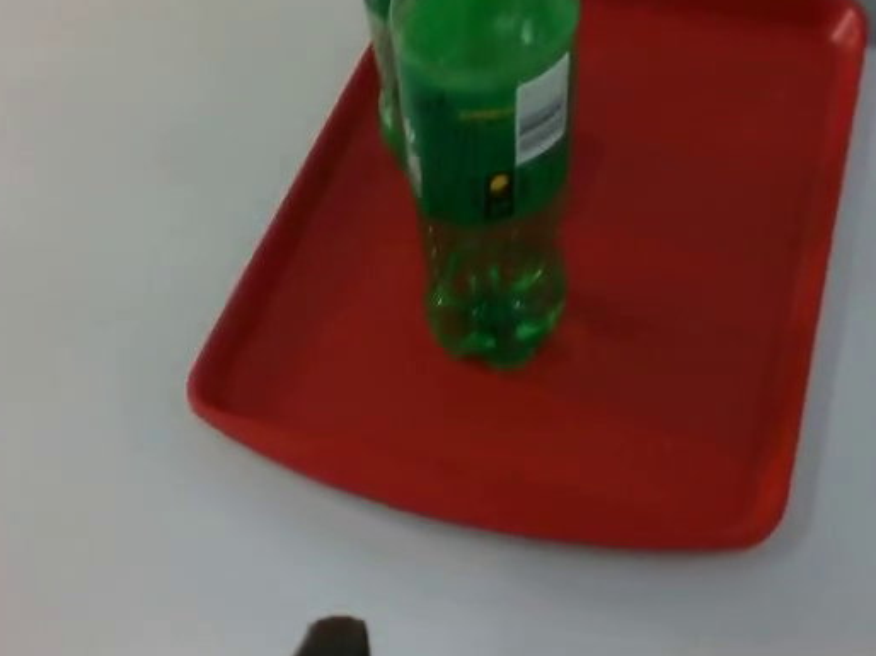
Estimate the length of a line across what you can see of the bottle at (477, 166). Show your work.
Real size ~ 5.9 cm
Opposite edges: (408, 166), (568, 166)
Size in the image = 568 - 408 = 160 px
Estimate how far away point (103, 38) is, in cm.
63.4
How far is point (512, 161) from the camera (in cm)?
36.1
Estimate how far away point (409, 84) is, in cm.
35.0
